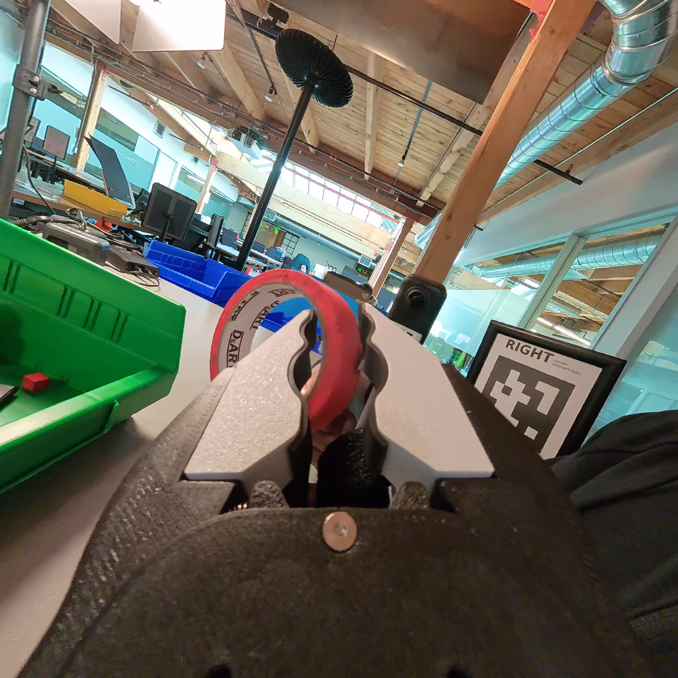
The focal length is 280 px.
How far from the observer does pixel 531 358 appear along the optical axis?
1.955 feet

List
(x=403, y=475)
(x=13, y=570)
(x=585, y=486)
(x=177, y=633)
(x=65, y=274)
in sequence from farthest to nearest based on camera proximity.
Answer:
(x=585, y=486) → (x=65, y=274) → (x=13, y=570) → (x=403, y=475) → (x=177, y=633)

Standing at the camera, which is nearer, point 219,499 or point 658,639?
point 219,499

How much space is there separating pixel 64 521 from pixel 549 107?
9.635 feet

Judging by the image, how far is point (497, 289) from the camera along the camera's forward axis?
4.20m

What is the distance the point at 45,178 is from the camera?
12.669ft

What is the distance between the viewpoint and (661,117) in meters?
2.16

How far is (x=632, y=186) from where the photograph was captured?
223.0cm

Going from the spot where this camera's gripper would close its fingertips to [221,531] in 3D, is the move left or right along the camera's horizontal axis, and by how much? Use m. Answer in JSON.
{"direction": "left", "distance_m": 0.021}

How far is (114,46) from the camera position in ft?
15.97

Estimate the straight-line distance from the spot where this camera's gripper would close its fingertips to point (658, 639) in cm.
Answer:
26.1

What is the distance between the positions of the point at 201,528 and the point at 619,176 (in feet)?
12.00

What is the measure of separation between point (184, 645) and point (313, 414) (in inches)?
3.74

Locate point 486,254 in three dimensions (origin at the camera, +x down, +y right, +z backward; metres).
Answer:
(-1.270, 2.209, -4.273)

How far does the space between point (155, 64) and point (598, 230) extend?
281.91 inches

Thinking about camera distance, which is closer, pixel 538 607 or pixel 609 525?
pixel 538 607

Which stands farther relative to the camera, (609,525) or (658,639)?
(609,525)

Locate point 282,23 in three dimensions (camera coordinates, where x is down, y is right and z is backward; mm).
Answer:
(-3319, -593, -2995)

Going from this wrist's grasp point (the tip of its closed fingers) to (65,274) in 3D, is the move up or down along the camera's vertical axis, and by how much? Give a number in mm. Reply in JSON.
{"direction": "up", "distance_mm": 35}

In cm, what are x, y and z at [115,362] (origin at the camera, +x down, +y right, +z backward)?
(2.0, -18.4, -23.4)

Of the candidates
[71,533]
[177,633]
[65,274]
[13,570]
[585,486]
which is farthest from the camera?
[585,486]

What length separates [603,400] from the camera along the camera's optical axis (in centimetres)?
49.8

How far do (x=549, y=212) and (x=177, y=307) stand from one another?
4.15 meters

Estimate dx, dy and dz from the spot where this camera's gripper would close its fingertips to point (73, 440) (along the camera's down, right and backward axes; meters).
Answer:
(0.074, -0.150, -0.008)

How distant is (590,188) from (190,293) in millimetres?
3680

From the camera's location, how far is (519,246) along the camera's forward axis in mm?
3501

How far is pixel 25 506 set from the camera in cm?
14.9
